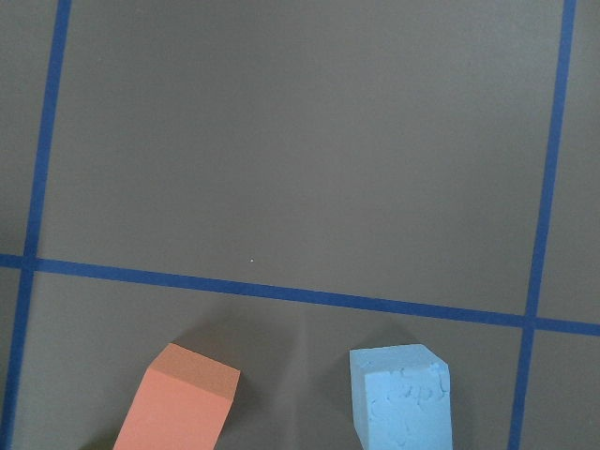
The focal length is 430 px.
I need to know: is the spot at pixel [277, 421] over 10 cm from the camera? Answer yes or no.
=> Yes.
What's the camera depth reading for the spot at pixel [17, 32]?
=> 33.2 cm.
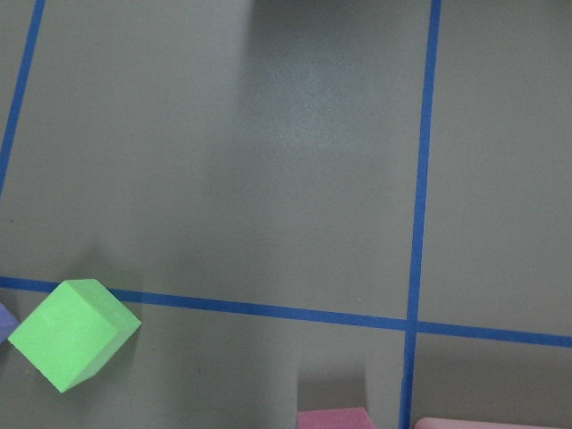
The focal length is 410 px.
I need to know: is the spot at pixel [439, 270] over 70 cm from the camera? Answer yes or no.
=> No.
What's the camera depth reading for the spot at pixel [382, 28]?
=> 41.5 cm.
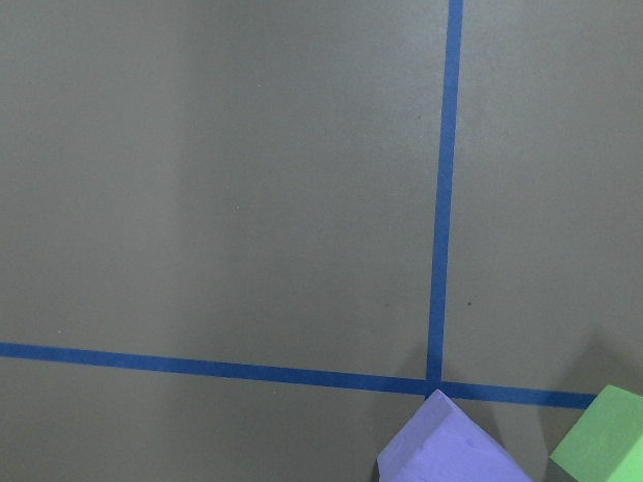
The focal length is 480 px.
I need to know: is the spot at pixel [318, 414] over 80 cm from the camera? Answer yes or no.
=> No.
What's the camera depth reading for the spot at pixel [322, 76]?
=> 34.0 cm.
